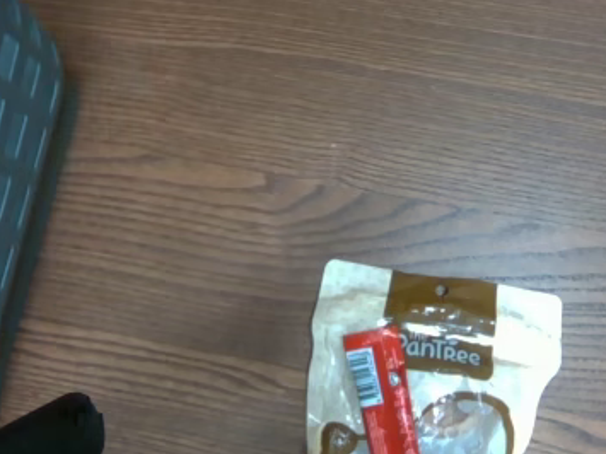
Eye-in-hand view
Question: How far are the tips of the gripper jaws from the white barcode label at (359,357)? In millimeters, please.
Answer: 236 mm

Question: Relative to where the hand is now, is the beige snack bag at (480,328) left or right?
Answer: Right

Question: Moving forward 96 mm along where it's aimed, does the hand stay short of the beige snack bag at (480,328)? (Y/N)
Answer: Y

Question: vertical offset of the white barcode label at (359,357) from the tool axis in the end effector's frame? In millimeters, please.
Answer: 139 mm down

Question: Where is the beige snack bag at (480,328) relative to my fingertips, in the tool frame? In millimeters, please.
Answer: 59 mm right; 135 mm down; 214 mm forward

